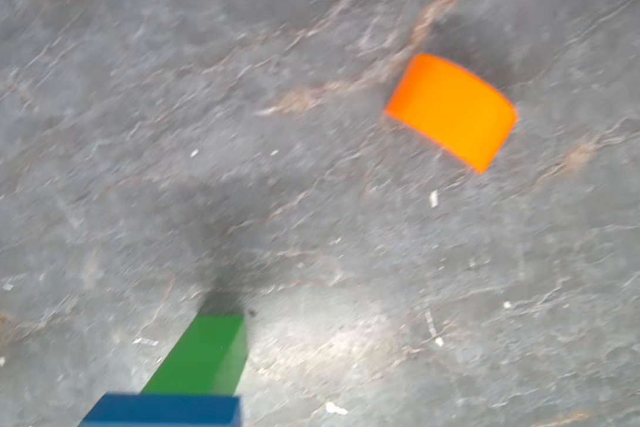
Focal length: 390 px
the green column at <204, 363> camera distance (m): 0.205
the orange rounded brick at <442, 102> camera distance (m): 0.189
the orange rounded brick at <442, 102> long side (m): 0.060
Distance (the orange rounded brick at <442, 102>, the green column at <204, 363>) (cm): 17.1
